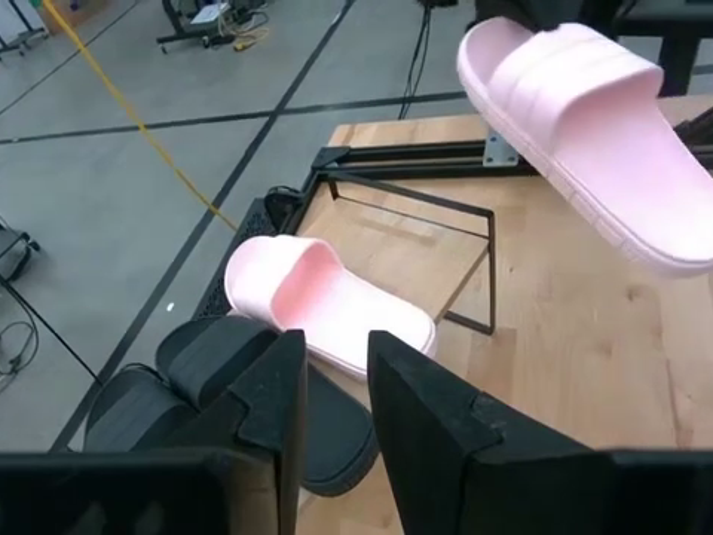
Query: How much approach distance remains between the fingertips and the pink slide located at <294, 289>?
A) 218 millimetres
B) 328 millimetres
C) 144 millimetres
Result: B
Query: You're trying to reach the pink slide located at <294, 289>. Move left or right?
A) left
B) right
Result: A
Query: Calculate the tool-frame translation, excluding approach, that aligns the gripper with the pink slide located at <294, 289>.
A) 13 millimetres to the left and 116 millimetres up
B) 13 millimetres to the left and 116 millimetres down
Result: B
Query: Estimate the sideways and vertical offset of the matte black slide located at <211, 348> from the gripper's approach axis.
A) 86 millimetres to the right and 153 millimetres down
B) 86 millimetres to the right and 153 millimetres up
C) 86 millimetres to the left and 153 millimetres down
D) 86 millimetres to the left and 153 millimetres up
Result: C
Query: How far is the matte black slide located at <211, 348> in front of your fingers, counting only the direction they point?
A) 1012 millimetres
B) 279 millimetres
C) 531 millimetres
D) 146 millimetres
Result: B
